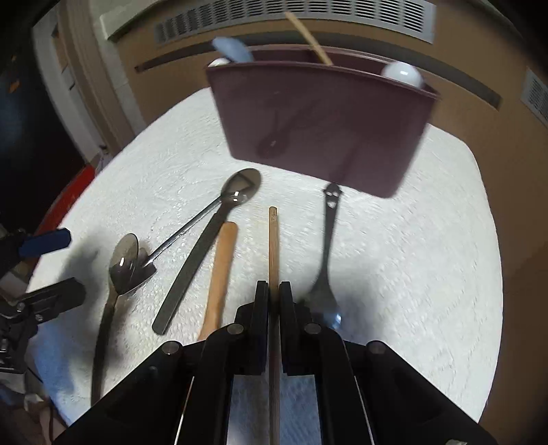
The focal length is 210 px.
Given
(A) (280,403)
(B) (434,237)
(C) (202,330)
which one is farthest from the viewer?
(B) (434,237)

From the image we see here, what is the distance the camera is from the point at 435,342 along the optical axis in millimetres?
97

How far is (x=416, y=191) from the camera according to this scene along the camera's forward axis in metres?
0.174

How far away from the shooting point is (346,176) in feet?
0.569

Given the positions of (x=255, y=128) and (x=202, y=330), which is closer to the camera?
(x=202, y=330)

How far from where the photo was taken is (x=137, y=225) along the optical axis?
177mm

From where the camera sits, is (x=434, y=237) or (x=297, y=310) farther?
(x=434, y=237)

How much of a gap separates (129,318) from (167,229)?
85 mm

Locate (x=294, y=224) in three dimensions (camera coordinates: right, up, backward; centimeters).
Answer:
(1.6, -0.2, -16.3)

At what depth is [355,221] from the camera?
16.0 cm

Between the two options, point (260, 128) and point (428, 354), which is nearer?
point (428, 354)

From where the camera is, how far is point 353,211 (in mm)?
166

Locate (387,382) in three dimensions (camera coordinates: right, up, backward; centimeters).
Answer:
(3.6, -5.0, -4.5)

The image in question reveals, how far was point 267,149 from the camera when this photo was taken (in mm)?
189

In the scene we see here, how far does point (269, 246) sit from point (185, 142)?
0.652 feet

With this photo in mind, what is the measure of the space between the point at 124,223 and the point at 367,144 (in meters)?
0.236

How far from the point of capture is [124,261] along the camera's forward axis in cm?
13.7

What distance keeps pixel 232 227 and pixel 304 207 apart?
0.060 metres

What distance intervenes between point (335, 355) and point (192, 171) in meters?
0.213

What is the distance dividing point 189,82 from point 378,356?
0.592m

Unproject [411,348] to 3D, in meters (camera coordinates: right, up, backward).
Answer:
(0.091, -0.081, -0.099)

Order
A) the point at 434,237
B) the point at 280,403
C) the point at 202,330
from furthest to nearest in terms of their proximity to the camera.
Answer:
1. the point at 434,237
2. the point at 202,330
3. the point at 280,403

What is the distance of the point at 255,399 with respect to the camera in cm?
9.2
